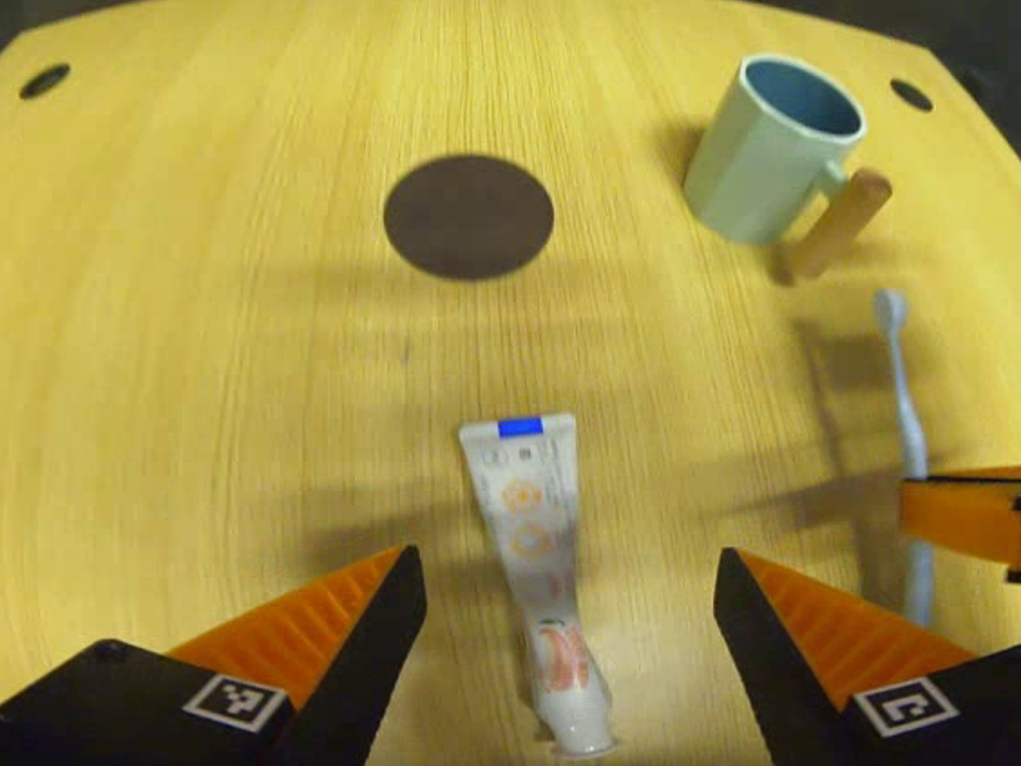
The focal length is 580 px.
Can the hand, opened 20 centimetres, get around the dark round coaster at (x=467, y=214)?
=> yes
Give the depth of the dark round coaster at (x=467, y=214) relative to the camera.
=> 31.2 centimetres
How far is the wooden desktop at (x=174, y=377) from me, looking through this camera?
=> 23.0 centimetres
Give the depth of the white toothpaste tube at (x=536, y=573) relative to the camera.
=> 21.0 centimetres
